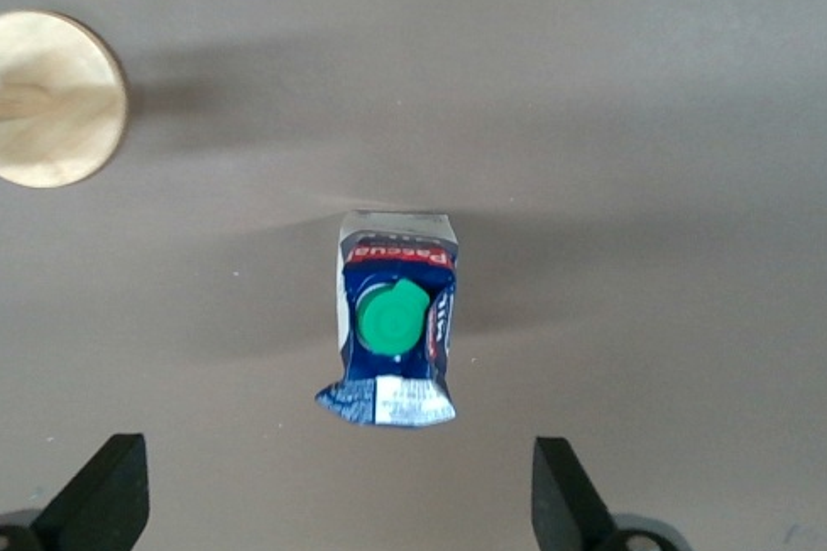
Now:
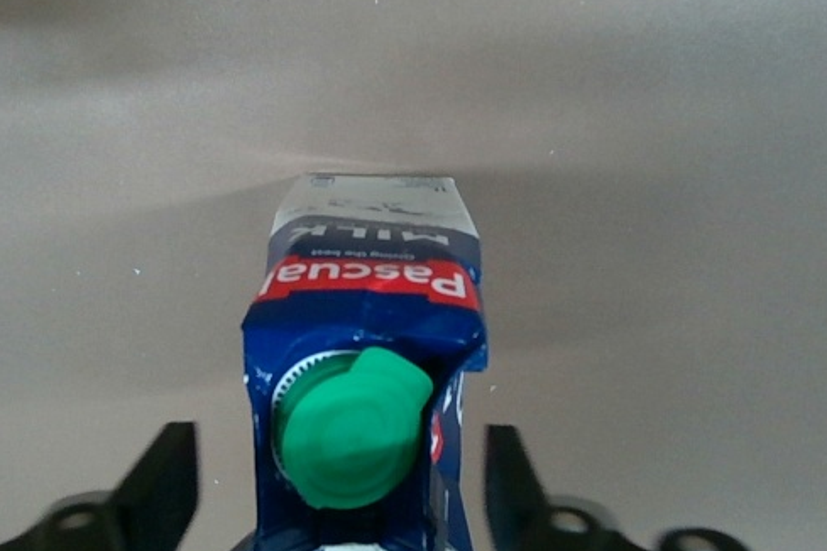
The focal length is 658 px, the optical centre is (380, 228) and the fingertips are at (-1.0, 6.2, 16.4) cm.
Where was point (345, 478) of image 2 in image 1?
[390, 340]
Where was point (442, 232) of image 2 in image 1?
[437, 239]
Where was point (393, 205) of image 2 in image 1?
[408, 228]
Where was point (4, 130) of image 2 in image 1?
[156, 178]
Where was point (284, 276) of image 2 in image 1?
[359, 252]
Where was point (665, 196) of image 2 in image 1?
[589, 230]
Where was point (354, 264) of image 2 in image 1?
[392, 248]
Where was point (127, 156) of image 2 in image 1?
[234, 197]
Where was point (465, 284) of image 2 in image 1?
[446, 258]
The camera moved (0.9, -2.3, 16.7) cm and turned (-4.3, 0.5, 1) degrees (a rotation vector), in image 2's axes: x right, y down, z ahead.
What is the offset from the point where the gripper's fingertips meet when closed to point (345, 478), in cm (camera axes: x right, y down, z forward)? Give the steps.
Same point in image 1: (390, 340)
Lens distortion: small
Corrected for the turn = (390, 340) rotated by (4.3, -0.5, -1) degrees = (386, 290)
Shift in y = 290 - 478 = -188 px
Pixels from centre = 290 - 228 = 62 px
Depth = (focal length · move down - pixels from centre · move ahead) / shift = (658 · (-2.3) - 62 · 16.7) / (-188) = (-1513.4 - 1035.4) / (-188) = -2548.8 / (-188) = 13.6 cm
Right of the camera = (x - centre x) · depth / focal length = (345 - 380) · 13.6 / 658 = -0.7 cm
Down from the camera = (y - centre y) · depth / focal length = (478 - 228) · 13.6 / 658 = 5.2 cm
Offset = (right, down, depth) - fingertips = (-0.7, 5.2, 13.6) - (-1.0, 6.2, 16.4) = (0.3, -1.0, -2.8) cm
Would the fingertips close on that exact spot? maybe
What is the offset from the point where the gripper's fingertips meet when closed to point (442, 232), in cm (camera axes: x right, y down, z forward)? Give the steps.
Same point in image 1: (437, 239)
Lens distortion: small
Corrected for the turn = (437, 239) rotated by (4.3, -0.5, -1) degrees = (431, 189)
Shift in y = 189 - 232 = -43 px
Pixels from centre = 189 - 228 = -39 px
Depth = (focal length · move down - pixels from centre · move ahead) / shift = (658 · (-2.3) - (-39) · 16.7) / (-43) = (-1513.4 - (-651.3)) / (-43) = -862.1 / (-43) = 20.0 cm
Right of the camera = (x - centre x) · depth / focal length = (442 - 380) · 20.0 / 658 = 1.9 cm
Down from the camera = (y - centre y) · depth / focal length = (232 - 228) · 20.0 / 658 = 0.1 cm
Offset = (right, down, depth) - fingertips = (1.9, 0.1, 20.0) - (-1.0, 6.2, 16.4) = (2.9, -6.1, 3.6) cm
Would the fingertips close on that exact spot? no
